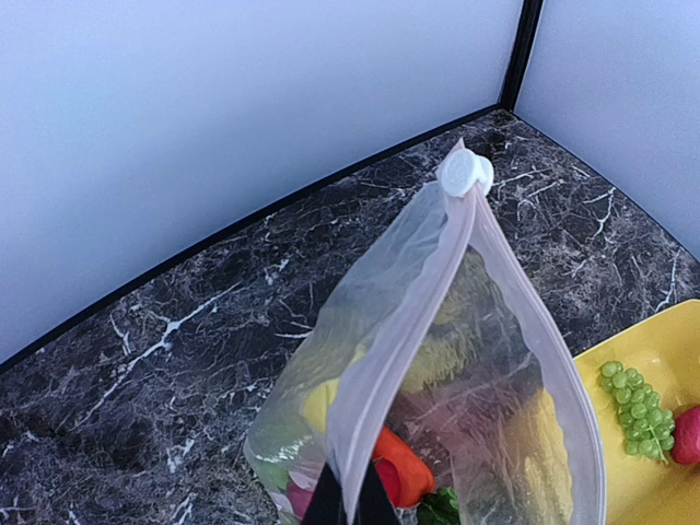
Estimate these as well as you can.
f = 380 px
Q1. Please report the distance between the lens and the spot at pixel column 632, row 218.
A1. 20.7 inches

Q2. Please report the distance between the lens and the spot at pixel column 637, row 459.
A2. 11.8 inches

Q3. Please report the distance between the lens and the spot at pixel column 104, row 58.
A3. 11.1 inches

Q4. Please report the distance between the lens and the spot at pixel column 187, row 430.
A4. 13.8 inches

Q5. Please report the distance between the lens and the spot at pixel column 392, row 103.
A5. 22.5 inches

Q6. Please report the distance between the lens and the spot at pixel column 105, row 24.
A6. 10.1 inches

